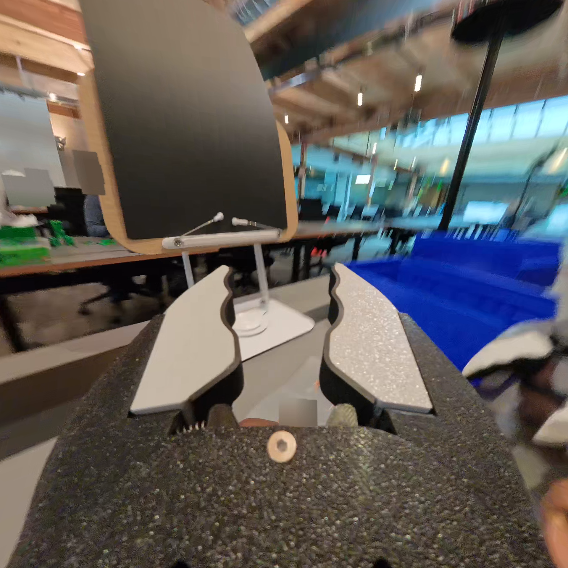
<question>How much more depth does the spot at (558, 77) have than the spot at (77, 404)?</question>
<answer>The spot at (558, 77) sits deeper in the scene than the spot at (77, 404), by 3437 mm.</answer>
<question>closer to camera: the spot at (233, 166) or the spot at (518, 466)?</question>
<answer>Looking at the spot at (233, 166) and the spot at (518, 466), what sits nearer the lens is the spot at (518, 466).</answer>
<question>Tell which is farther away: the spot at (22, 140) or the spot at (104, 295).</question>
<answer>As for the spot at (22, 140) and the spot at (104, 295), the farther away is the spot at (22, 140).</answer>
